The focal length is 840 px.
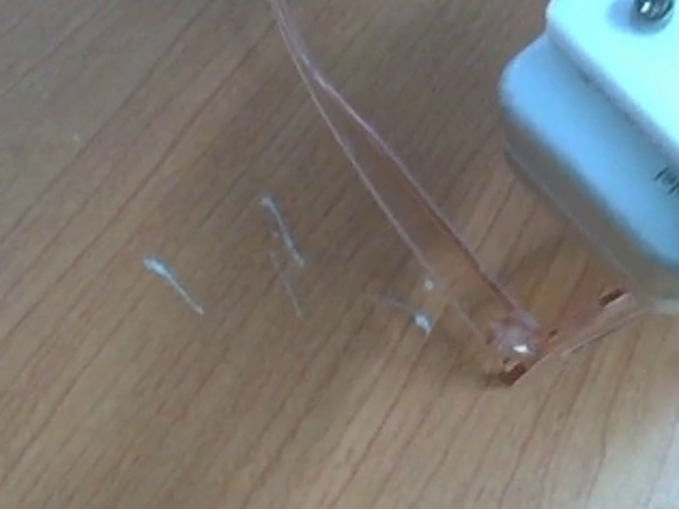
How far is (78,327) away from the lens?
189 millimetres

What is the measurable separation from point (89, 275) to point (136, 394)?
0.102 ft

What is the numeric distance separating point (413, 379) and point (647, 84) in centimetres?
10.2

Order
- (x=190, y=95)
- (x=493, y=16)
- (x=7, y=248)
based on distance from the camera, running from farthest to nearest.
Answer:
(x=493, y=16)
(x=190, y=95)
(x=7, y=248)

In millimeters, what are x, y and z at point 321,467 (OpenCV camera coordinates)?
(-4, 47, 183)

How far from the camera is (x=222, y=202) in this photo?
0.21 meters

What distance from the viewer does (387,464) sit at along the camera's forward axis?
0.608 ft

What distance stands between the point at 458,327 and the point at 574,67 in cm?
9.7

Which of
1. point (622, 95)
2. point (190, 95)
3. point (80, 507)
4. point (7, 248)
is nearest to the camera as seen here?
point (622, 95)

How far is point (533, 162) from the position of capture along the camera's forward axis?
123 millimetres

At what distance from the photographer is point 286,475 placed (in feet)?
0.59

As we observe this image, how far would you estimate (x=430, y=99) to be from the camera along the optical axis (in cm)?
23.2

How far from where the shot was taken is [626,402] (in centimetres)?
20.1

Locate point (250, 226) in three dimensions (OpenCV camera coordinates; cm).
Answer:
(-2.2, -0.7, 20.7)

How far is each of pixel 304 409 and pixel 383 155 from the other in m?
0.07

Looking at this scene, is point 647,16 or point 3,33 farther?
point 3,33

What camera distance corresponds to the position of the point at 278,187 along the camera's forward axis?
213 millimetres

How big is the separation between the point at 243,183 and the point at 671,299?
0.395 feet

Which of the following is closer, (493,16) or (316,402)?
(316,402)

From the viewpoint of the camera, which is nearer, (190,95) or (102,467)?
(102,467)

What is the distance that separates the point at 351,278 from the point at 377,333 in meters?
0.01

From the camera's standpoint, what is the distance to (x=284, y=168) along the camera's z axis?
215 millimetres

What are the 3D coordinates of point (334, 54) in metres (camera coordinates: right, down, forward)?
(-0.002, -0.054, 0.234)
